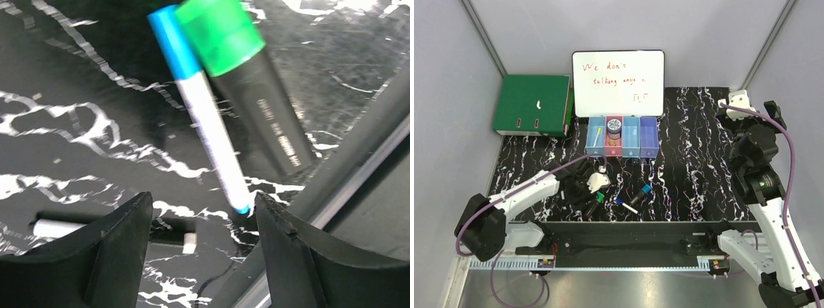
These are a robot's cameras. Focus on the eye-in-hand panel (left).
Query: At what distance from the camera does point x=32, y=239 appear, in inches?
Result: 8.0 in
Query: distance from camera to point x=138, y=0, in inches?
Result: 5.0 in
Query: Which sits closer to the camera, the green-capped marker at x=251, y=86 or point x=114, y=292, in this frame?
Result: point x=114, y=292
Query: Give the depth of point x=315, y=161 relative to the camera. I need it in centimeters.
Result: 17.2 cm
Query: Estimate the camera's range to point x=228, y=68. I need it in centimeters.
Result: 12.6 cm
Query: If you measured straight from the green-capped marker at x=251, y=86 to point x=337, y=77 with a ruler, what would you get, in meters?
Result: 0.050 m
